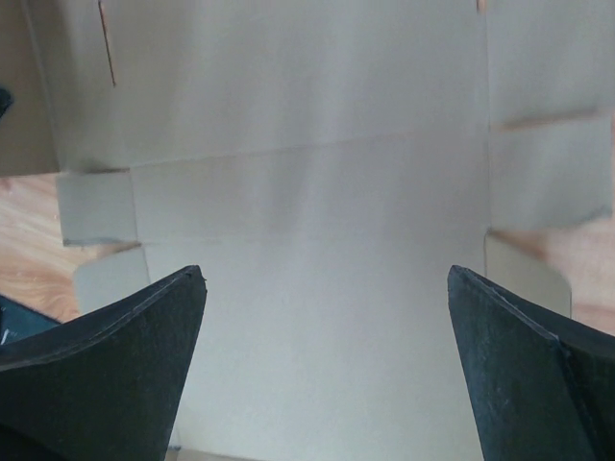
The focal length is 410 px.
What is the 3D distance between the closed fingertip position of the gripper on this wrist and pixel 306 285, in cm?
13.9

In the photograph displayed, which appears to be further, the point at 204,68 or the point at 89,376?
the point at 204,68

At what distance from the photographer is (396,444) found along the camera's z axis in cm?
28.6

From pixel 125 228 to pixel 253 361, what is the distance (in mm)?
148

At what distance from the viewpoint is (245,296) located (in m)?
0.307

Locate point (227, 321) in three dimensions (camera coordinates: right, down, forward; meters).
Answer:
(-0.061, 0.069, 0.319)

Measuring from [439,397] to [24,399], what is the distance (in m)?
0.255

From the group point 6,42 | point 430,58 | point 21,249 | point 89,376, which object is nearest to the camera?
point 89,376

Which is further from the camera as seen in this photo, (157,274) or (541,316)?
(157,274)

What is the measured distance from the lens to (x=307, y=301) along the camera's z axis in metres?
0.289

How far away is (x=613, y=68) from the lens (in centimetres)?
19.7

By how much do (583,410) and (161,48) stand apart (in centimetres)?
31.1

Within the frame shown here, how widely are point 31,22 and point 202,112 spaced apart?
16.9 centimetres

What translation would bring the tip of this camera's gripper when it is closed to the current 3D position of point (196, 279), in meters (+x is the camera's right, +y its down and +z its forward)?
(-0.039, 0.000, -0.006)

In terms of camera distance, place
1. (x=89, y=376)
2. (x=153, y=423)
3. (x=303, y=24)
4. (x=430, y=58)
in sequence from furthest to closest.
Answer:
(x=303, y=24) → (x=430, y=58) → (x=153, y=423) → (x=89, y=376)

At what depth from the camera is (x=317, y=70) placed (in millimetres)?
253

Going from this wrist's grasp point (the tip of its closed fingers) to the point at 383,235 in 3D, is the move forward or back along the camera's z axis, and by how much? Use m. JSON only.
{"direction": "forward", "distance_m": 0.110}

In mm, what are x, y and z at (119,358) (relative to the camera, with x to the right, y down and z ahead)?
(-42, 28, 93)

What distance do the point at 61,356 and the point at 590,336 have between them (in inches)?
4.02

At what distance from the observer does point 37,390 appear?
0.067m

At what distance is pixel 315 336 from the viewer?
29.3 cm

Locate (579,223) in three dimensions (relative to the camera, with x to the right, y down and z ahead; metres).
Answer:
(0.148, -0.004, 0.216)

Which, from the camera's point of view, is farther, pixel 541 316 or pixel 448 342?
pixel 448 342

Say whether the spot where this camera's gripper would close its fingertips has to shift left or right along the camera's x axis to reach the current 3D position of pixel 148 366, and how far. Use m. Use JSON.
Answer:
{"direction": "left", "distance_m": 0.041}

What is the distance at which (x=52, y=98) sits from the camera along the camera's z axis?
338 millimetres

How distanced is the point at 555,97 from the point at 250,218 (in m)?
0.199

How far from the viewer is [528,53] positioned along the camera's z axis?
20.9 centimetres
